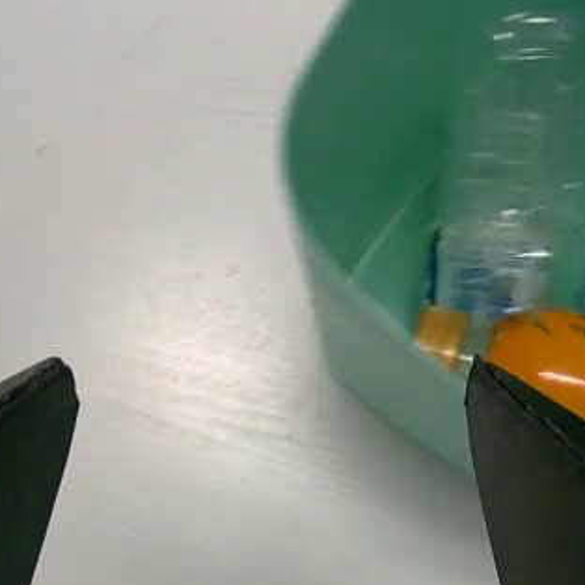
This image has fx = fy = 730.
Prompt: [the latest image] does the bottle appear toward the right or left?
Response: Right.

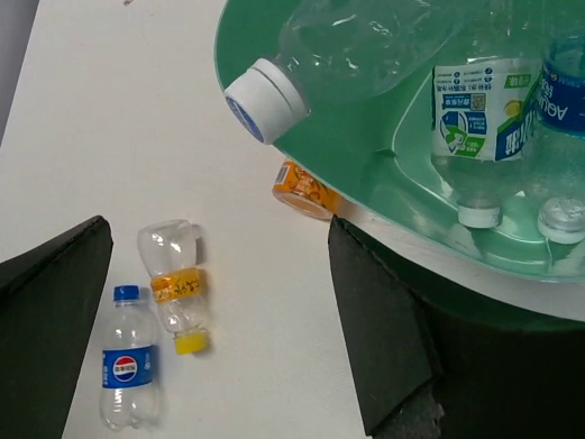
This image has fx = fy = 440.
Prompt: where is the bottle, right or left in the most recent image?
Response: Left.

